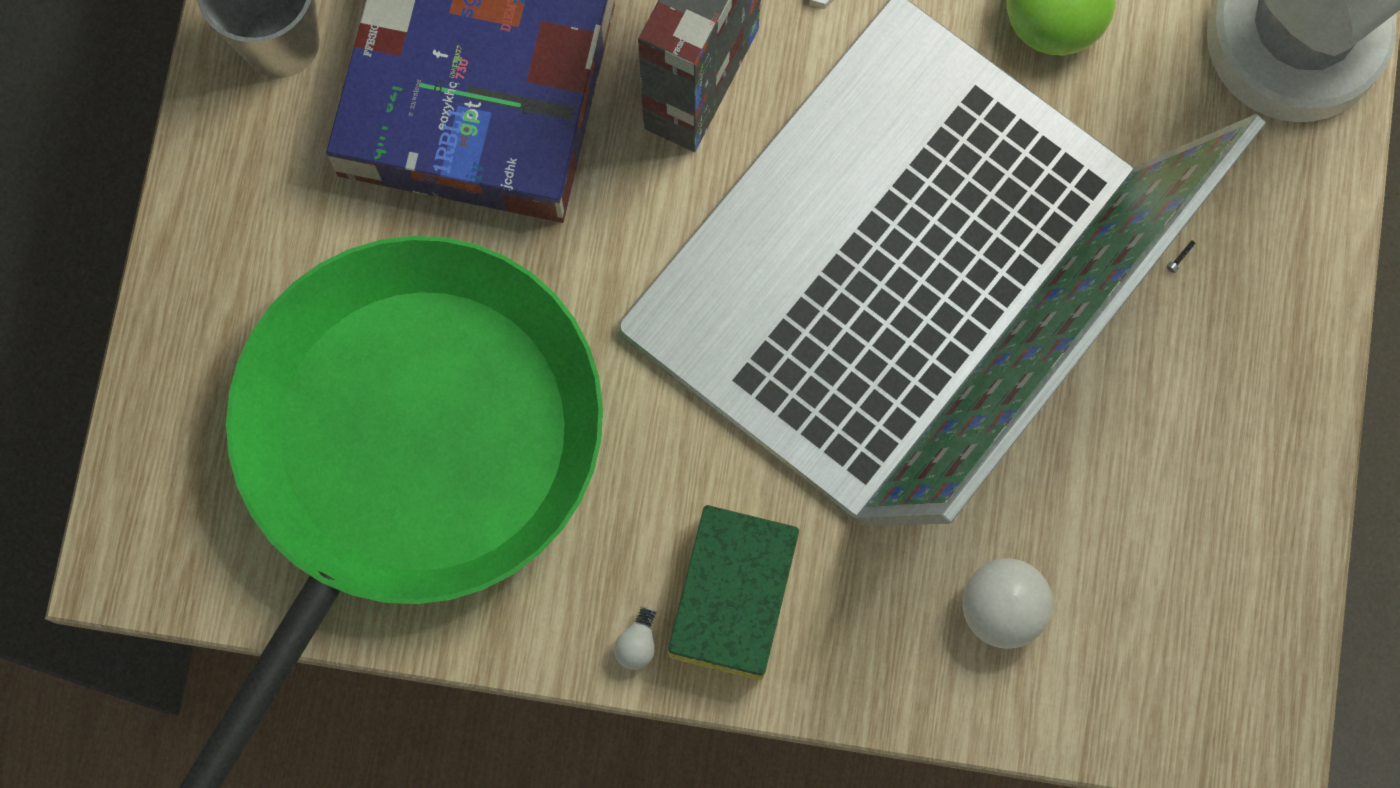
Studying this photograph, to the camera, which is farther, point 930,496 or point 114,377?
point 114,377

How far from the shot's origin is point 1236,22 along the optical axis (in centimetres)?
147.7

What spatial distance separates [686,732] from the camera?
7.644ft

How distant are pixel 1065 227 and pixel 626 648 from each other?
40.4cm

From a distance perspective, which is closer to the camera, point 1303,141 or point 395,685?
point 1303,141

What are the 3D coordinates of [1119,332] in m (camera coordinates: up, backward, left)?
(0.041, -1.466, -0.278)

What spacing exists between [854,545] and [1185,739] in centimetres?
24.3

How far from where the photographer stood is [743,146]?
58.82 inches

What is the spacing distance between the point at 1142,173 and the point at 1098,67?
10.5cm

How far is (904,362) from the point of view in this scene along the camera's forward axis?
1.45 m

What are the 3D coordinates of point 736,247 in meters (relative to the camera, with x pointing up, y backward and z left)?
(0.097, -1.466, -0.024)

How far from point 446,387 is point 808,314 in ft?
0.80

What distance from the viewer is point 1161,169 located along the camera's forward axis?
1.40 m

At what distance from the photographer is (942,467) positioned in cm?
132.0

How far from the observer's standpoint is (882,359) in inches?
57.03

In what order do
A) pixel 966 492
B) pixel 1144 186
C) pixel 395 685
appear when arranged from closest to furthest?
pixel 966 492, pixel 1144 186, pixel 395 685

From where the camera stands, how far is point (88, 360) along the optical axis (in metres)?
1.84
